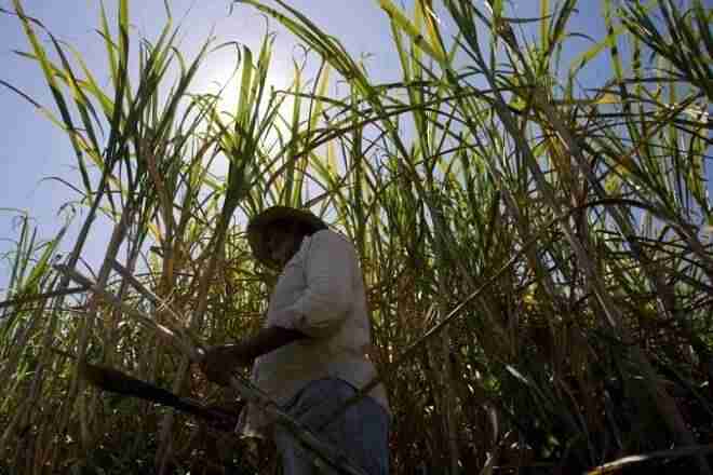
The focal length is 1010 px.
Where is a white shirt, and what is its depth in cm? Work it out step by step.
Location: (320, 319)
Edge pixels: (264, 433), (341, 236)
Size in pixels = √((341 − 264)² + (433 − 236)²) = 212 px
True size ≈ 72.0 cm
Distance from the camera = focal length × true size ÷ size in pixels = 1010 × 72.0 ÷ 212 = 343.0 cm
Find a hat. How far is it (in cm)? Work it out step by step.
Location: (271, 218)
Edge pixels: (249, 242), (309, 212)
Size in pixels = √((309 − 249)² + (242 − 212)²) = 67 px
True size ≈ 26.4 cm
Distance from the camera = focal length × true size ÷ size in pixels = 1010 × 26.4 ÷ 67 = 398.0 cm
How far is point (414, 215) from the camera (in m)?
3.787
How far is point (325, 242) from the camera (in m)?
3.536
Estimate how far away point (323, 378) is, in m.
3.368
